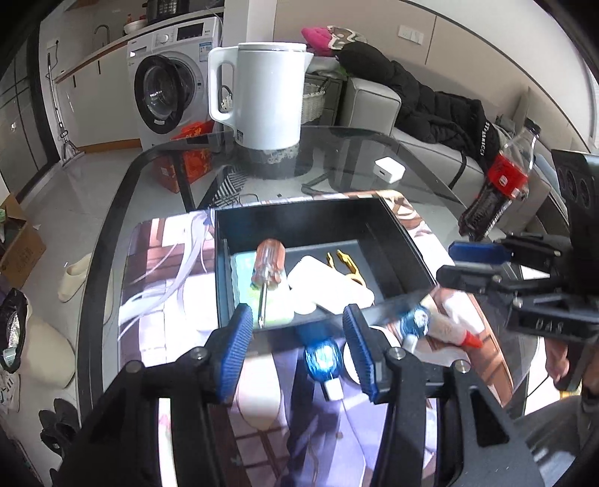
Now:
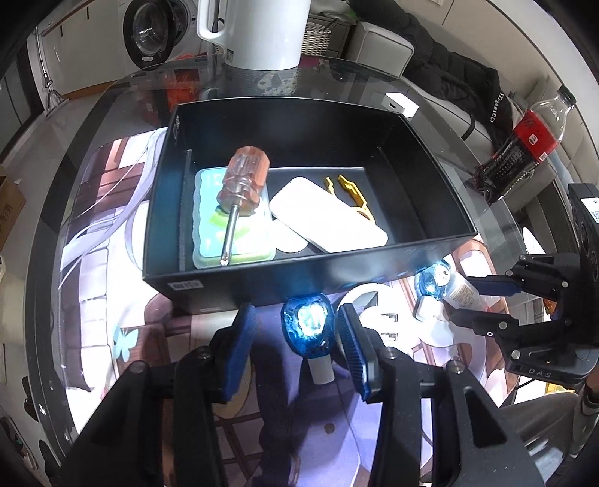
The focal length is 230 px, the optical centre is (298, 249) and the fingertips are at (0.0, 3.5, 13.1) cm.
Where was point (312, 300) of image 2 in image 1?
[324, 343]
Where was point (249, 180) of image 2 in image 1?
[273, 267]
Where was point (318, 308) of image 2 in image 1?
[329, 348]
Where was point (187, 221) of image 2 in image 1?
[230, 295]
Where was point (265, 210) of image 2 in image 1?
[284, 283]
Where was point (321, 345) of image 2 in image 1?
[332, 373]
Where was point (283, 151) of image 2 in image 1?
[294, 236]
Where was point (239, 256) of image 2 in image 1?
[269, 319]
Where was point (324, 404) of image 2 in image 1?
[335, 417]
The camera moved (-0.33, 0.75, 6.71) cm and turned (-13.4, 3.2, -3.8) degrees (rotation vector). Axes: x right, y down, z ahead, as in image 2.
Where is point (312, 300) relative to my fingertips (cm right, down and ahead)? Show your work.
In image 1: (324, 343)
Lens distortion: too large to triangulate
Depth ~ 13.3 cm
Right of the camera = (x - centre x) * depth / focal length = (312 - 298) * 13.3 / 230 = 0.8 cm
Down from the camera = (y - centre y) * depth / focal length = (300 - 249) * 13.3 / 230 = 2.9 cm
From the fingertips = (right, down, depth) - fingertips = (0.8, 2.9, 13.3) - (0.0, 3.5, 13.1) = (0.8, -0.6, 0.2) cm
Would closing now pinch that exact spot? yes
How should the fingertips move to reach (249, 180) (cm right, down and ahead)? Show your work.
In image 1: (273, 267)
Lens distortion: too large to triangulate
Depth ~ 13.1 cm
Right of the camera ~ -2.9 cm
Down from the camera ~ -4.1 cm
From the fingertips = (right, down, depth) - fingertips = (-2.9, -4.1, 13.1) - (0.0, 3.5, 13.1) = (-2.9, -7.6, 0.0) cm
Would closing now pinch that exact spot? no
